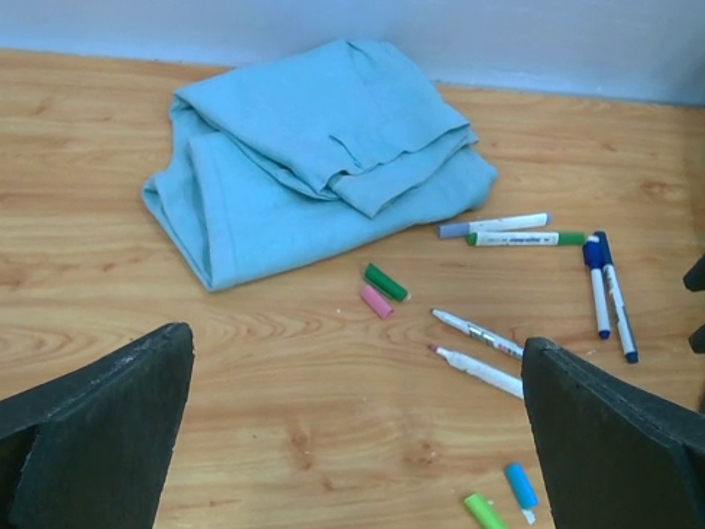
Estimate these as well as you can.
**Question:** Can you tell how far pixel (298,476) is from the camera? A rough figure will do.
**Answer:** 383 millimeters.

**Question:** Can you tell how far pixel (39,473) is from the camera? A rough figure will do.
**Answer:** 80 millimeters.

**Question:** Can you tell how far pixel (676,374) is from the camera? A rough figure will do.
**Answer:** 487 millimeters.

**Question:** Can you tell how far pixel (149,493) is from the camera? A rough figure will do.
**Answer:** 122 millimeters.

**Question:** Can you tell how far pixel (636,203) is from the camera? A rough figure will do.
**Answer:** 610 millimeters.

